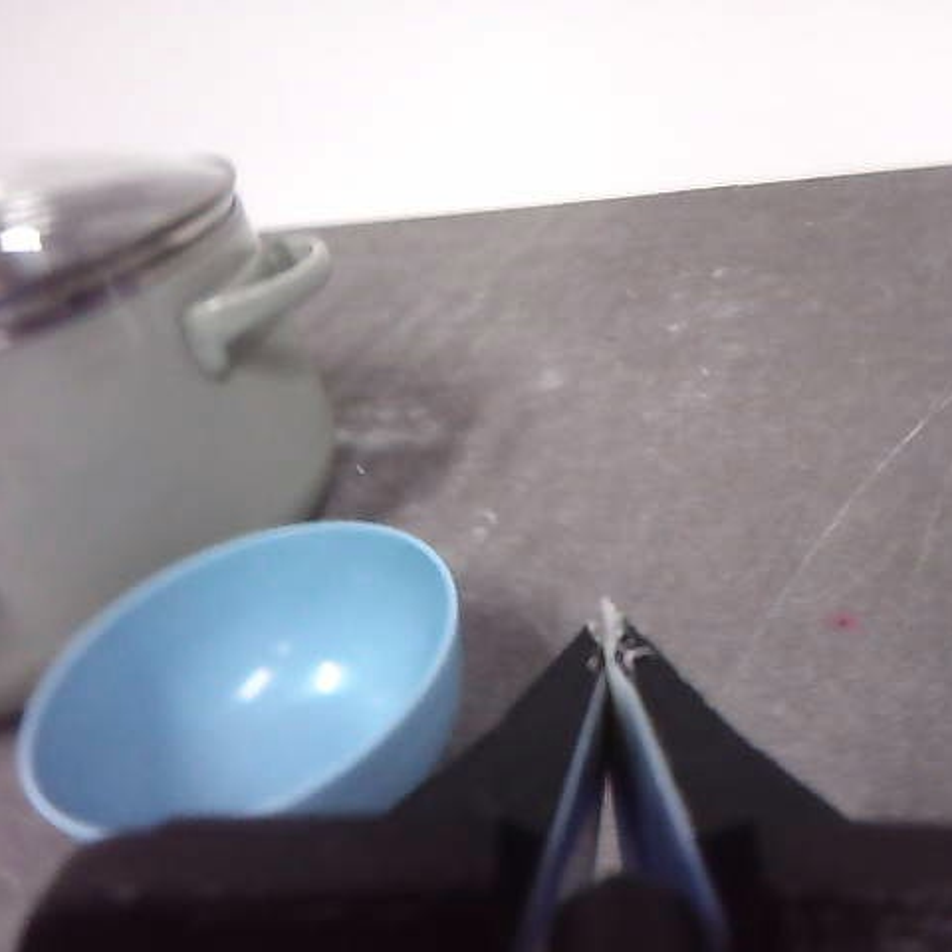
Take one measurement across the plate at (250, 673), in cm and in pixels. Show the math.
Physical size ≈ 12.1 cm
Opposite edges: (29, 700), (459, 654)
Apparent size = sqrt((459 - 29)^2 + (700 - 654)^2) = 432 px
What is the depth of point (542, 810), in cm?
8.0
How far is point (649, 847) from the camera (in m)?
0.095
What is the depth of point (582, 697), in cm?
10.4
